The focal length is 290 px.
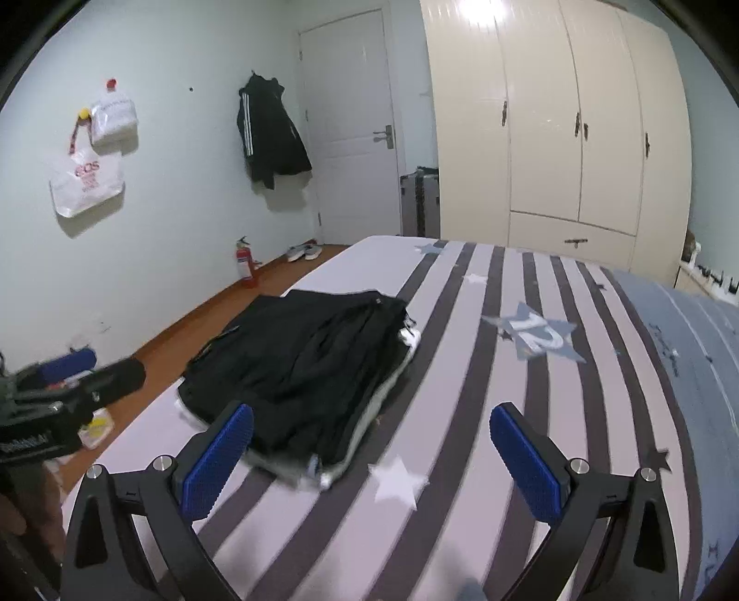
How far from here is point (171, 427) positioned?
1.173 feet

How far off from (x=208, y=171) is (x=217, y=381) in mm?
1770

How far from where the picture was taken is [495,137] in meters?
1.129

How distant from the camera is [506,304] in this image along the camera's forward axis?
0.593 metres

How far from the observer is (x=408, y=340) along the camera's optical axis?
16.29 inches

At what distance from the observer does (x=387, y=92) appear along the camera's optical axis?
162.7 centimetres

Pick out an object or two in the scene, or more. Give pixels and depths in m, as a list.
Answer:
- door (351, 125): 1.884 m
- black jacket (270, 134): 1.652 m
- wardrobe (578, 130): 0.890 m
- suitcase (418, 204): 1.623 m

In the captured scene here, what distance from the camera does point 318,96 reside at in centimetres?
182.5

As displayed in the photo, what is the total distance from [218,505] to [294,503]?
0.101m

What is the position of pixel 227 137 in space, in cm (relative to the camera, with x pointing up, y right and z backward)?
(122.9, -98.6, -149.1)

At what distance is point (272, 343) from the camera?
1.127 feet

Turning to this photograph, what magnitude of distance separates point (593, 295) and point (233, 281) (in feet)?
6.779

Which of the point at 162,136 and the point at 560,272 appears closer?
the point at 560,272

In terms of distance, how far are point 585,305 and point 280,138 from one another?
2.126 meters

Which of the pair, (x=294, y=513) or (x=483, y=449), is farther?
(x=483, y=449)

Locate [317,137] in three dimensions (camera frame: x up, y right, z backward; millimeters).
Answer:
(1519, -458, -2049)

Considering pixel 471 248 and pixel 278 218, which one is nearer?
pixel 471 248

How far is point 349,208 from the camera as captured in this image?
7.590ft
